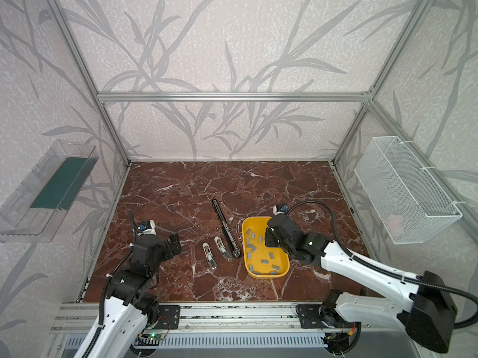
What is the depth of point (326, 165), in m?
1.230
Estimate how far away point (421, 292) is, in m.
0.473
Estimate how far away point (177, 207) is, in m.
1.048
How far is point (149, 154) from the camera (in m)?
1.249
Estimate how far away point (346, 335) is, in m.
0.723
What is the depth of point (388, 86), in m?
0.900
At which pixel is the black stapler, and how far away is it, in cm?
(229, 237), 91.7 cm
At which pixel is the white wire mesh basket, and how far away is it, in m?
(406, 212), 0.787 m
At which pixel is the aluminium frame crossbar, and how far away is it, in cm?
(341, 96), 97.0 cm
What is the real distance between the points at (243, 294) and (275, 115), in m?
0.804
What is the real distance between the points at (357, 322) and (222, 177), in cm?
79.7
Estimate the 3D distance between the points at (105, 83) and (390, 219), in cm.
122.3
